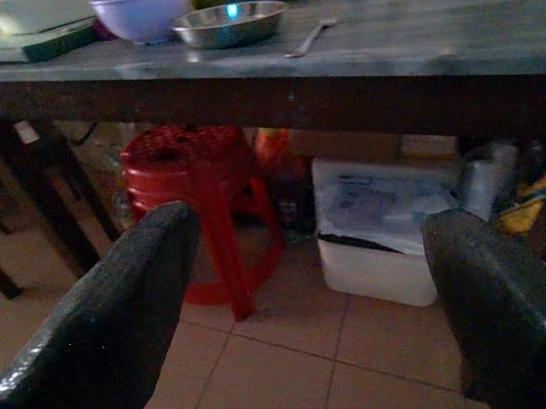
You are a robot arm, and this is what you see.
So which is further, point (x=248, y=159) or point (x=527, y=59)? -> point (x=248, y=159)
Checking: how far is point (x=408, y=53) from my camera right now (inches)? -> ~13.1 inches
What distance separates point (x=91, y=196) from the camera (inches)? -> ~45.8 inches
depth from camera for point (x=287, y=172)
(Unit: inches) -> ~42.1 inches
